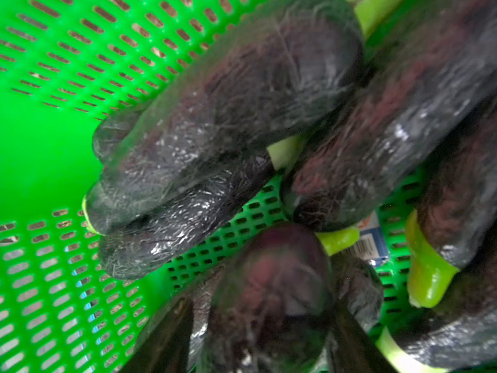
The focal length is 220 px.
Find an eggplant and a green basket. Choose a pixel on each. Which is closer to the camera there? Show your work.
Eggplant: at (453, 50), depth: about 6.5 cm
Green basket: at (58, 49), depth: about 8.8 cm
Comparison: 6.5 < 8.8
Answer: eggplant
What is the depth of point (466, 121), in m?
0.080
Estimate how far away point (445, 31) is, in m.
0.066
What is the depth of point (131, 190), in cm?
9.0
